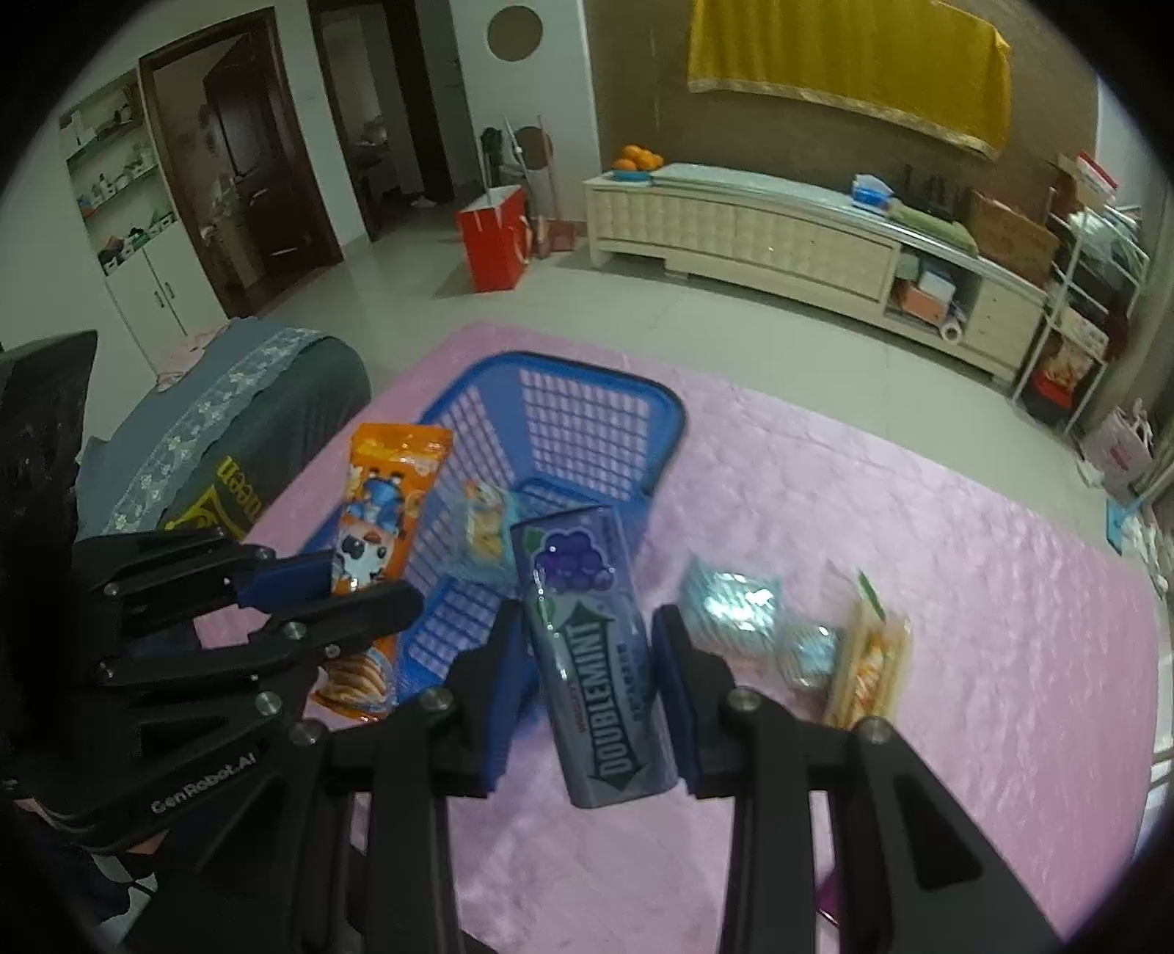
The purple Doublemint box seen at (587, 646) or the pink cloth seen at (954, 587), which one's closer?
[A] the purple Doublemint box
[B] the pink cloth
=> A
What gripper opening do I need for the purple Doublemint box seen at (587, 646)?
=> 0.027 metres
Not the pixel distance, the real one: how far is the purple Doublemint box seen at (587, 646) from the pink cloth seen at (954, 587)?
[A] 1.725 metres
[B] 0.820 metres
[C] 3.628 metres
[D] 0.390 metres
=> D
